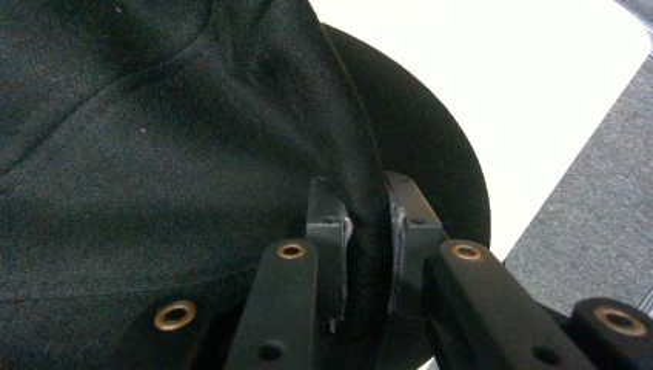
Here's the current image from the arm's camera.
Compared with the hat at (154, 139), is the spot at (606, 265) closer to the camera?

No

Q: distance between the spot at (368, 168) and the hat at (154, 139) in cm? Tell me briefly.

Estimated: 9.9 cm.

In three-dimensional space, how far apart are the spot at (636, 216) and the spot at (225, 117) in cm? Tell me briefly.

Close to 122.0 cm.

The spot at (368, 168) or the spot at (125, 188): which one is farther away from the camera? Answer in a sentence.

The farther one is the spot at (125, 188).

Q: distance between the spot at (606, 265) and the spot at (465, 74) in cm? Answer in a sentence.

I get 93.3 cm.

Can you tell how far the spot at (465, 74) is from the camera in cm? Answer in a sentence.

It's 33.6 cm away.

